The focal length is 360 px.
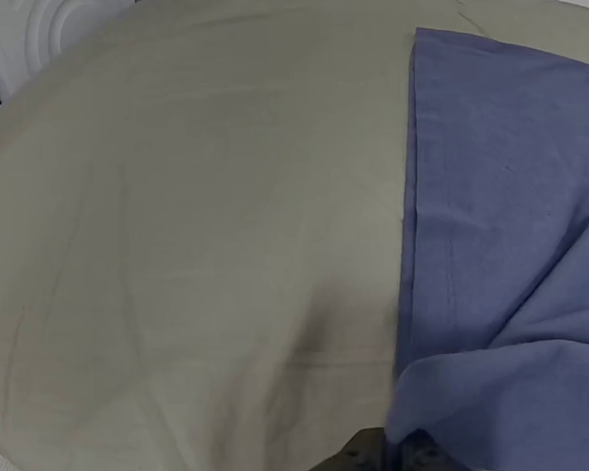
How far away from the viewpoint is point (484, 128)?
0.231 metres

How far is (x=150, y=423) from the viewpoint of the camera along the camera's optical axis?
0.463 ft

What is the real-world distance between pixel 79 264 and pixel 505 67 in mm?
403

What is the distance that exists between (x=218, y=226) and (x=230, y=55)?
0.872 feet

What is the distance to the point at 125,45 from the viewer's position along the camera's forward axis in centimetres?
52.1

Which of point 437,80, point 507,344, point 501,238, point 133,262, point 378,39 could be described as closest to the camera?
point 507,344

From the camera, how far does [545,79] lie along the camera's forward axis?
0.917 feet

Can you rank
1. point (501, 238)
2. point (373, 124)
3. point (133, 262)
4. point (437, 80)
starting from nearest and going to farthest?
point (501, 238) < point (133, 262) < point (373, 124) < point (437, 80)

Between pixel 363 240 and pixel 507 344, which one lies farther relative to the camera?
pixel 363 240

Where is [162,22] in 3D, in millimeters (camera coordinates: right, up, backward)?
(-261, 384, -569)

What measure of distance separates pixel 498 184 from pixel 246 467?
0.667ft

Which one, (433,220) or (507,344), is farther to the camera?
(433,220)

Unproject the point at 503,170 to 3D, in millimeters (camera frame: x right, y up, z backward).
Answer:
(130, 46, -200)

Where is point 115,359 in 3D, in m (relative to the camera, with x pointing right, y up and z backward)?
(-0.095, -0.058, -0.165)

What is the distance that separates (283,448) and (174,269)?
0.111 metres

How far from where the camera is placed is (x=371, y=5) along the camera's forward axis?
47.5cm

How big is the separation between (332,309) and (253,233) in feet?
0.214

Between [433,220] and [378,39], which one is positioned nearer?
[433,220]

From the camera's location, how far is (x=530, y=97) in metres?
0.257

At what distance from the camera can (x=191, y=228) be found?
0.694ft

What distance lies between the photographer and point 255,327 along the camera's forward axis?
6.39 inches

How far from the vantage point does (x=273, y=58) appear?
1.163 feet
